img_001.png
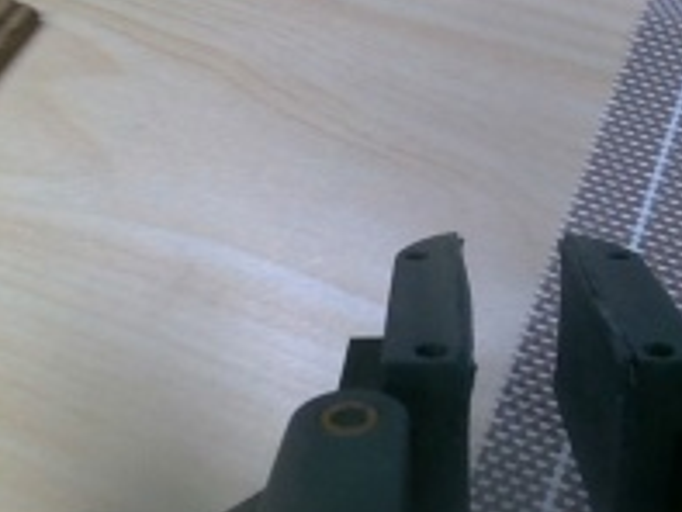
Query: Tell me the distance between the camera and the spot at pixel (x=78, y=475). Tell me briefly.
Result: Maybe 126 millimetres.
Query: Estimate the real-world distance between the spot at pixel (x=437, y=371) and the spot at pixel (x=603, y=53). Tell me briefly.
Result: Straight line: 96 millimetres.
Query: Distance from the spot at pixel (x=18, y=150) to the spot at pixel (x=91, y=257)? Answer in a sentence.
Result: It comes to 31 millimetres.
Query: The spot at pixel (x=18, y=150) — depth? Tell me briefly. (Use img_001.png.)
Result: 158 millimetres from the camera.
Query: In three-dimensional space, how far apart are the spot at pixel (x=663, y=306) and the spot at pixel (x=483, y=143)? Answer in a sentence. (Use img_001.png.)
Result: They're about 68 millimetres apart.
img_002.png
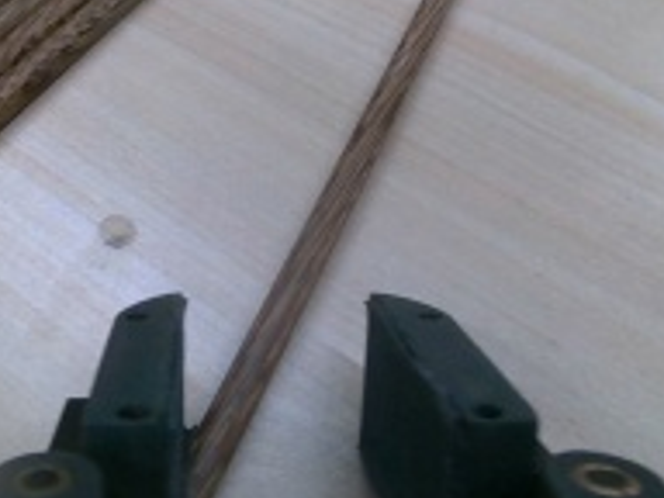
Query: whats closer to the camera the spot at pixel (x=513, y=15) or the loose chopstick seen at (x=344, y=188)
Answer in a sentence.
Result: The loose chopstick seen at (x=344, y=188) is the nearer one.
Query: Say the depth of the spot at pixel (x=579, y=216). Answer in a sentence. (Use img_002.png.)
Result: That's 136 millimetres.
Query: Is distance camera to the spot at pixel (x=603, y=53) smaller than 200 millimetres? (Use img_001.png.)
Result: yes
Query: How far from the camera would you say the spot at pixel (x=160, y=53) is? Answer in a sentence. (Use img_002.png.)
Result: I'd estimate 143 millimetres.
